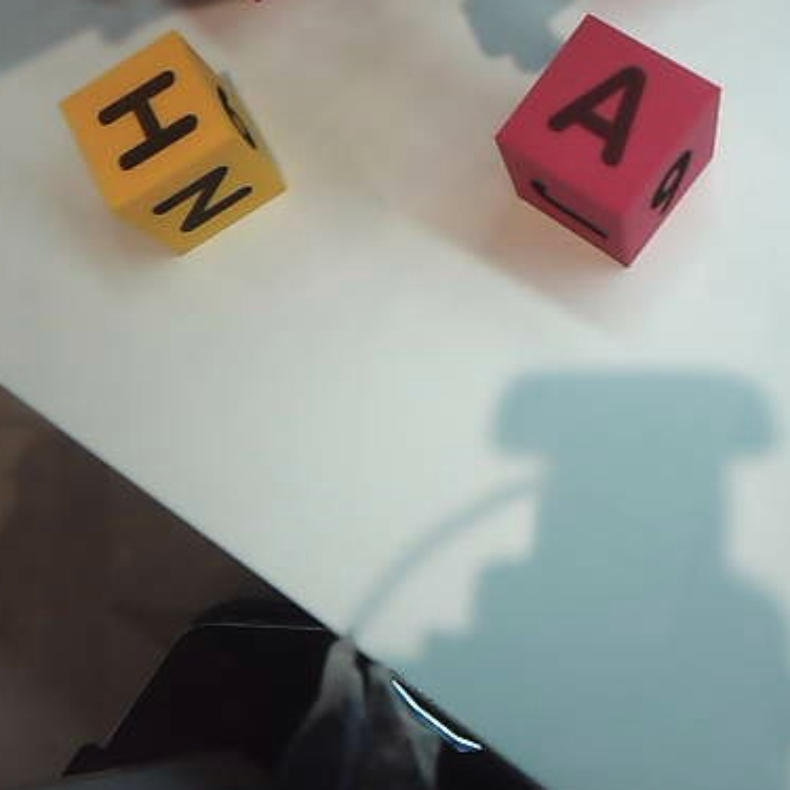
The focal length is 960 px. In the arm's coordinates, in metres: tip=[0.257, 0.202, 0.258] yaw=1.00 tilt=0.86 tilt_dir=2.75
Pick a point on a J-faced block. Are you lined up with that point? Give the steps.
J-faced block: pixel (609, 137)
Spot straight below the gripper: (573, 645)
Gap right in the image ≈ 0.019 m
Gap up in the image ≈ 0.150 m
Image right, in the arm's axes = (cos(yaw), sin(yaw)) = (cos(1.00), sin(1.00)) = (0.540, 0.841)
Image up, in the arm's axes = (-sin(yaw), cos(yaw)) = (-0.841, 0.540)
Move = gap right × image right + gap up × image up = 0.019 × (0.540, 0.841) + 0.150 × (-0.841, 0.540) = (-0.116, 0.097) m
Goal = tip + move = (0.257, 0.202) + (-0.116, 0.097) = (0.141, 0.299) m
Distance to move = √((-0.116)² + 0.097²) = 0.151 m
Lined up (within 0.02 m)? 0.151 ≥ 0.02, so no
